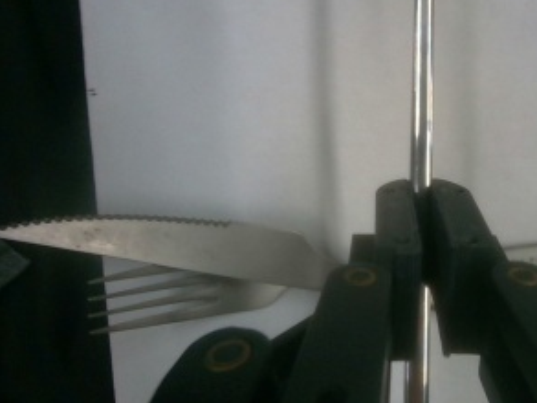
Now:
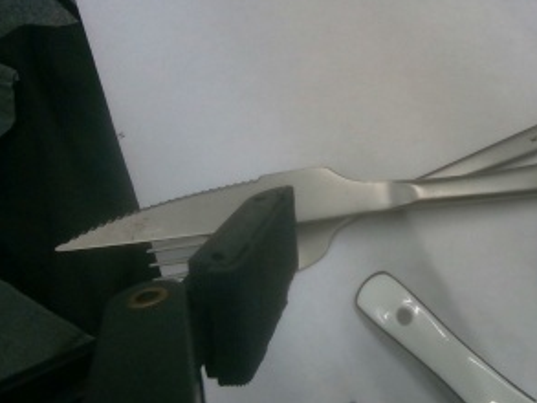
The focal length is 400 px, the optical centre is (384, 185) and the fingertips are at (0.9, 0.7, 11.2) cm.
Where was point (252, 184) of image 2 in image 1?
[220, 226]
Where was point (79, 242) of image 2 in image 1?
[18, 233]
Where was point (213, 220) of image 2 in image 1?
[170, 253]
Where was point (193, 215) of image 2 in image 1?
[150, 241]
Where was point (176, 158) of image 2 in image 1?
[149, 147]
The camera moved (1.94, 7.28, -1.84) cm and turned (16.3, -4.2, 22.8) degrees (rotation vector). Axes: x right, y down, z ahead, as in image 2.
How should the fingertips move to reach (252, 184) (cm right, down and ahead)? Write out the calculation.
Same point in image 1: (220, 226)
Lens distortion: small
Corrected for the turn = (220, 226) rotated by (-16.3, 4.2, -22.8) degrees = (293, 403)
Disparity in y = 403 - 184 = 219 px
Pixels from centre = 403 - 185 = 218 px
Depth = (focal length × move down - pixels from centre × move ahead) / disparity = (400 × 7.28 - 218 × (-1.84)) / 219 = (2912 - (-401.12)) / 219 = 3313.12 / 219 = 15.1 cm
Right of the camera = (x - centre x) × depth / focal length = (252 - 384) × 15.1 / 400 = -5.0 cm
Down from the camera = (y - centre y) × depth / focal length = (184 - 185) × 15.1 / 400 = 0.0 cm
Offset = (right, down, depth) - fingertips = (-5.0, 0.0, 15.1) - (0.9, 0.7, 11.2) = (-5.9, -0.7, 3.9) cm
Would the fingertips close on that exact spot? no
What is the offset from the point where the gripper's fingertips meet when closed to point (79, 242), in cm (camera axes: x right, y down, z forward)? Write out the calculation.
Same point in image 1: (18, 233)
Lens distortion: small
Corrected for the turn = (18, 233) rotated by (-16.3, 4.2, -22.8) degrees = (97, 494)
Disparity in y = 494 - 242 = 252 px
Pixels from centre = 494 - 185 = 309 px
Depth = (focal length × move down - pixels from centre × move ahead) / disparity = (400 × 7.28 - 309 × (-1.84)) / 252 = (2912 - (-568.56)) / 252 = 3480.56 / 252 = 13.8 cm
Right of the camera = (x - centre x) × depth / focal length = (79 - 384) × 13.8 / 400 = -10.5 cm
Down from the camera = (y - centre y) × depth / focal length = (242 - 185) × 13.8 / 400 = 2.0 cm
Offset = (right, down, depth) - fingertips = (-10.5, 2.0, 13.8) - (0.9, 0.7, 11.2) = (-11.4, 1.3, 2.6) cm
Would the fingertips close on that exact spot? no
